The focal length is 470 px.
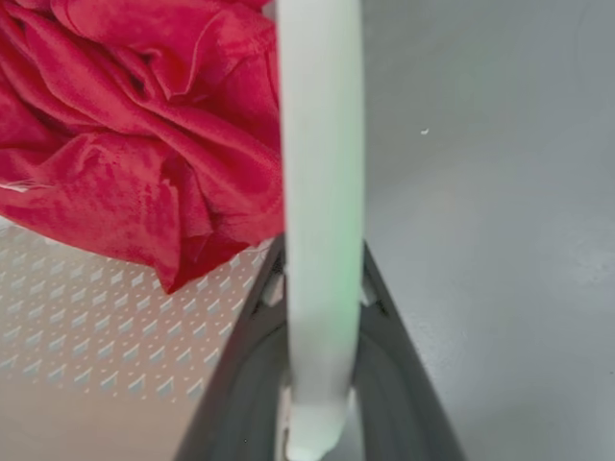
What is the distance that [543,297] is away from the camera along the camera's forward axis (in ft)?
0.89

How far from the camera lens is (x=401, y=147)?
24.8cm

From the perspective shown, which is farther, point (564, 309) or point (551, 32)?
point (564, 309)

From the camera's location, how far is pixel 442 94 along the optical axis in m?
0.23

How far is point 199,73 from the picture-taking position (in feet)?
0.66

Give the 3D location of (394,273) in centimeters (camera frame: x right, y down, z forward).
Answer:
(5.1, 2.5, 28.3)

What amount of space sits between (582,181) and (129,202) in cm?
22.7

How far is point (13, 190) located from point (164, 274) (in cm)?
7.7

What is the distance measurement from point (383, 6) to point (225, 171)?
109mm

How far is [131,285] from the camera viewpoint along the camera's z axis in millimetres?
244

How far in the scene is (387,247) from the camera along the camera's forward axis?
27.6 cm

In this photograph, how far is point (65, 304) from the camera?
234mm

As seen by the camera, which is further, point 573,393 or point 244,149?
point 573,393

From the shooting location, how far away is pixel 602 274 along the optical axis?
0.847 feet

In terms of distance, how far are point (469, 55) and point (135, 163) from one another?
16.3 centimetres

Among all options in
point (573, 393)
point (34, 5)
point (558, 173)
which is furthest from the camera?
point (573, 393)

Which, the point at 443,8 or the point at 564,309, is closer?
the point at 443,8

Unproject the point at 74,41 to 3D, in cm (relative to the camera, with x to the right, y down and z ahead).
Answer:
(-9.7, -7.8, 19.1)

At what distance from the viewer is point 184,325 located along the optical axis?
218 mm

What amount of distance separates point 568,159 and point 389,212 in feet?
0.31

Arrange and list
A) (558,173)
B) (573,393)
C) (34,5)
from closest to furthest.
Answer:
(34,5), (558,173), (573,393)

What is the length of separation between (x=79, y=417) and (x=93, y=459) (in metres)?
0.02

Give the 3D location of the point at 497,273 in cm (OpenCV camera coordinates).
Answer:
(10.8, 2.4, 27.1)
